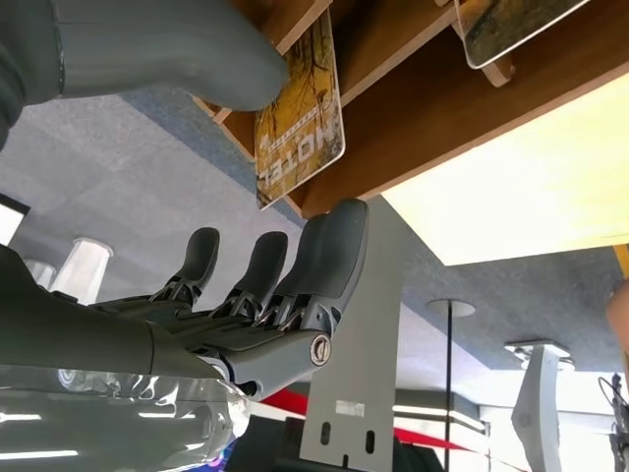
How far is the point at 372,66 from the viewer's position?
13.1cm

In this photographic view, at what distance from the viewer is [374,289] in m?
1.059

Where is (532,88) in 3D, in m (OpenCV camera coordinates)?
(0.057, -0.039, 0.114)

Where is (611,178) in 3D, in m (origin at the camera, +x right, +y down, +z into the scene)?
(0.216, -0.042, 0.317)

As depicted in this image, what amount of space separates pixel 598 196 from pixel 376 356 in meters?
0.723

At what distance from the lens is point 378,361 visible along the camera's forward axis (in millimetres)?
981

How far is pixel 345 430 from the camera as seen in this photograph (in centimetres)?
88.5

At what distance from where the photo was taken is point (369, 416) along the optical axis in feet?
3.008

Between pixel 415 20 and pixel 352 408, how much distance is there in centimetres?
90.1

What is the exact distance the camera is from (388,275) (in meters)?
1.093

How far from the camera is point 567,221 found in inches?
14.43

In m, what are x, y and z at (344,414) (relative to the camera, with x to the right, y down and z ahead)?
(0.063, 0.380, 0.898)

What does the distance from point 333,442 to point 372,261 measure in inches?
17.37

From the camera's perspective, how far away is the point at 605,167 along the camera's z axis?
30.9 cm

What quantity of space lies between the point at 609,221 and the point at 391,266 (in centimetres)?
75.6

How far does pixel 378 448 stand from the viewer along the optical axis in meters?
0.895
